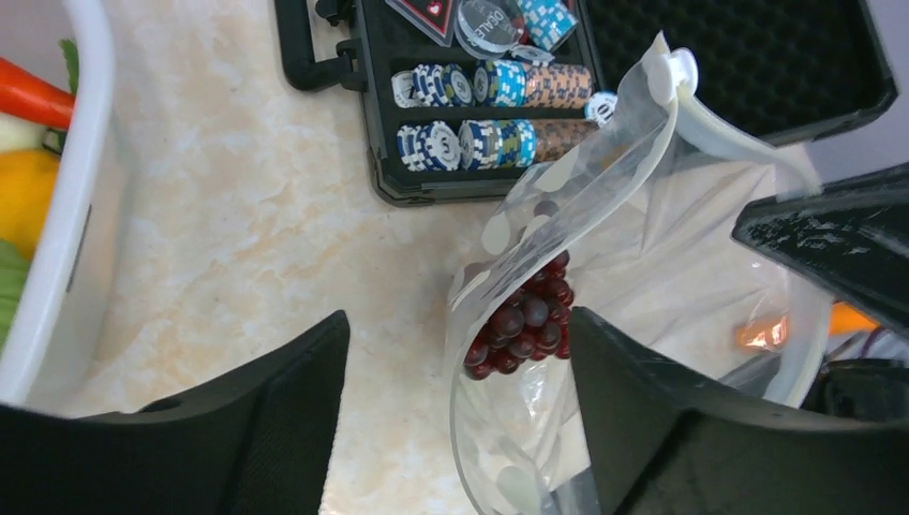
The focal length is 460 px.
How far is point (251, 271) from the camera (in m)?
0.339
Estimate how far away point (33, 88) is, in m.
0.247
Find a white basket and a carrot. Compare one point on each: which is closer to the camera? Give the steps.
White basket: pixel (61, 273), depth ≈ 18.4 cm
Carrot: pixel (39, 102), depth ≈ 24.8 cm
Comparison: 18.4 < 24.8
Closer: white basket
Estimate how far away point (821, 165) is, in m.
0.605
